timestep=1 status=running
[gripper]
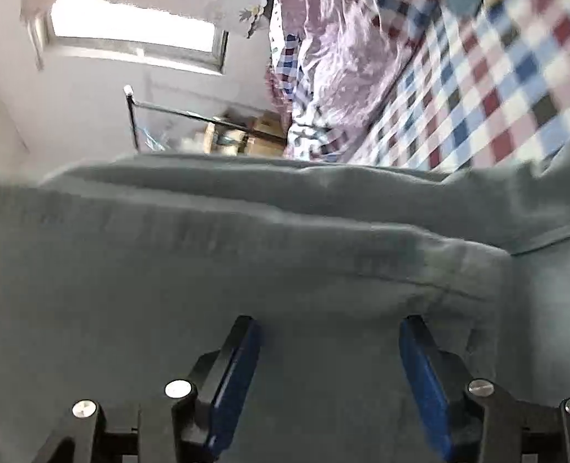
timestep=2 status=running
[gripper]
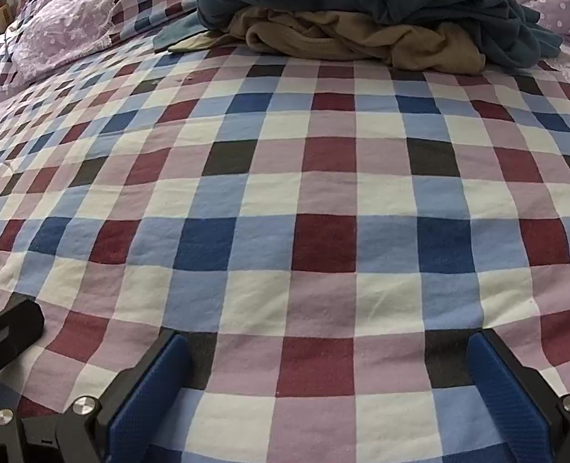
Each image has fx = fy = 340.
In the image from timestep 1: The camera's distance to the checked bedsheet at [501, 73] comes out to 229 millimeters.
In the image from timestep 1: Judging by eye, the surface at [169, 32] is 1364 millimeters from the camera.
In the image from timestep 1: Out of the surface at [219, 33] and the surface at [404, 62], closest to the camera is the surface at [404, 62].
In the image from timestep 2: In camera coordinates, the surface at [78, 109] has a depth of 254 millimeters.
